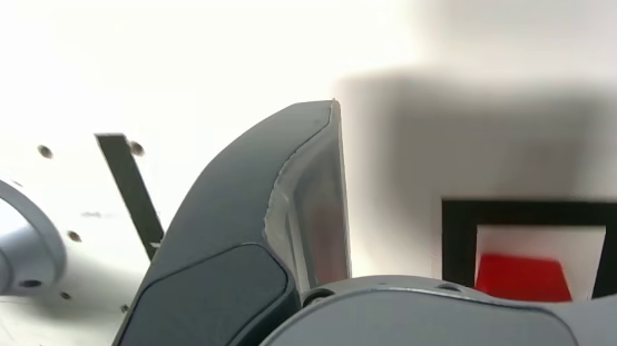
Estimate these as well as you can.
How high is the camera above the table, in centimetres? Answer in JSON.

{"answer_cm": 18.7}

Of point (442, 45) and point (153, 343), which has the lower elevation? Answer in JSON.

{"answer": "point (442, 45)"}

